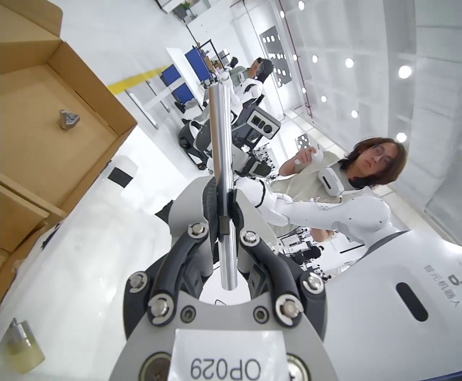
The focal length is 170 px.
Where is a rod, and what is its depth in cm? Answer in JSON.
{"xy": [220, 144], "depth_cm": 11.5}
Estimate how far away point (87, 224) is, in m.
0.276
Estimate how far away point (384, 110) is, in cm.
341.1
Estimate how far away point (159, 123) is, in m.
2.203
